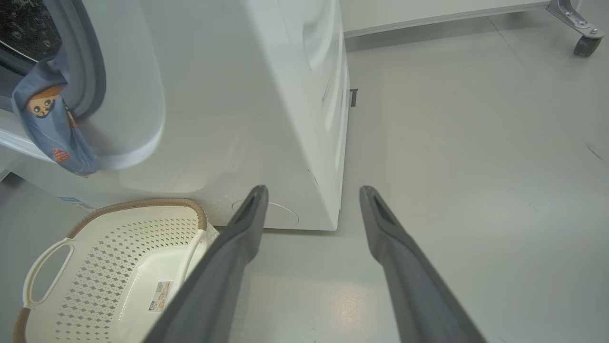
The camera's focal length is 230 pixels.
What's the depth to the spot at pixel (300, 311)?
approx. 36 cm

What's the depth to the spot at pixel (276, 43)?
approx. 18 cm

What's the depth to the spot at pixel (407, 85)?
approx. 64 cm

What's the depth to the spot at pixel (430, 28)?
approx. 81 cm

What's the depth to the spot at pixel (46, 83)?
approx. 25 cm

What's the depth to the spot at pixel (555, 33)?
approx. 61 cm

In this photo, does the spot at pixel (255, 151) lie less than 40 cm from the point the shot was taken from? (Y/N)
Y

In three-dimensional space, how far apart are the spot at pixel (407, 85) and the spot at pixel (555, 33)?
approx. 46 cm

